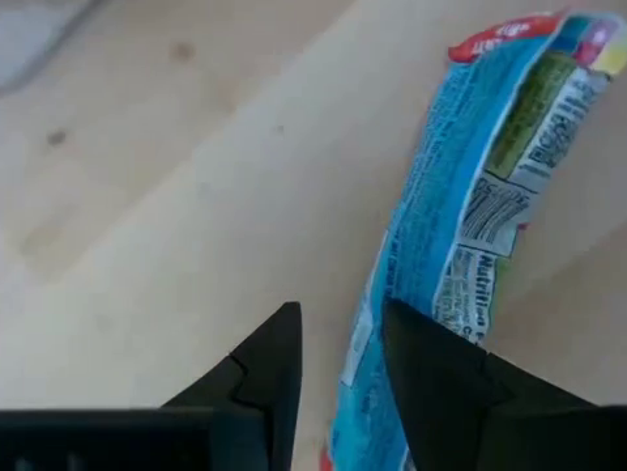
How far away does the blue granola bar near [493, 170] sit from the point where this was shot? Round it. 10 cm
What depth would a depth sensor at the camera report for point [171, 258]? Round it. 13 cm
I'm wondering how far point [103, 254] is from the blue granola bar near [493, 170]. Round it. 11 cm
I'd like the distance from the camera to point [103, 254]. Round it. 13 cm
